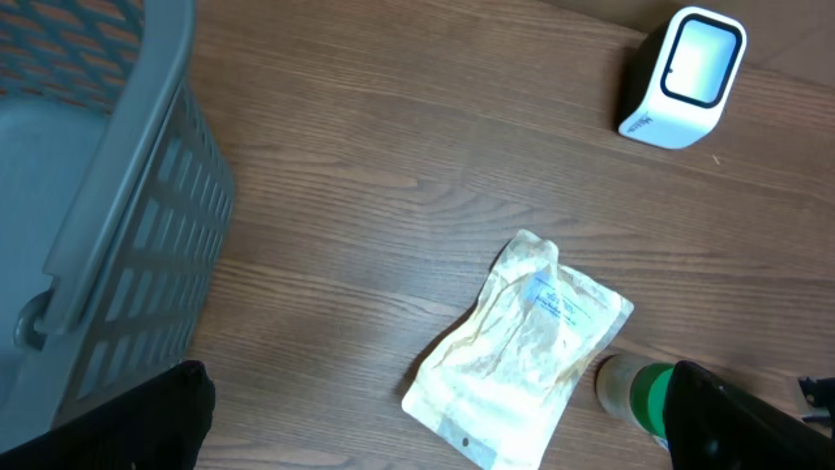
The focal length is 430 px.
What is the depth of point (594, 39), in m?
0.511
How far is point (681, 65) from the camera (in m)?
0.436
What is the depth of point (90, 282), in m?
0.153
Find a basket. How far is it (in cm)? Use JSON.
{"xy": [118, 184], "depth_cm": 15.7}
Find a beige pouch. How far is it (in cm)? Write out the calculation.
Position in the image: (488, 396)
Edge pixels: (468, 320), (570, 393)
Span in pixels = sqrt((570 - 468)^2 + (393 - 320)^2) = 125 px
Physical span: about 12.3 cm
Distance = focal length * physical span / span in pixels = 430 * 12.3 / 125 = 42.3 cm
